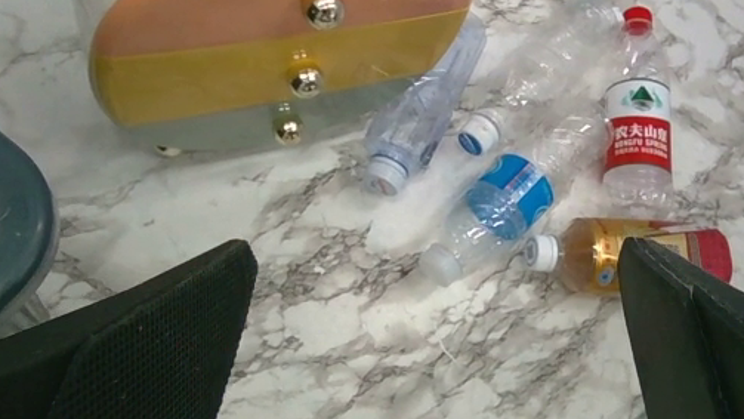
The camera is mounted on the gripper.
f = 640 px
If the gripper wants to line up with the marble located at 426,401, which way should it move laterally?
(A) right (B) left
B
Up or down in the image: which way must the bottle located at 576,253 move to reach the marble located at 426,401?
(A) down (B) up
A
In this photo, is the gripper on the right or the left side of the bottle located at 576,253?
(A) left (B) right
A
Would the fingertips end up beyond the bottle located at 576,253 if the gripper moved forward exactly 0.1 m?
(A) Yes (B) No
B
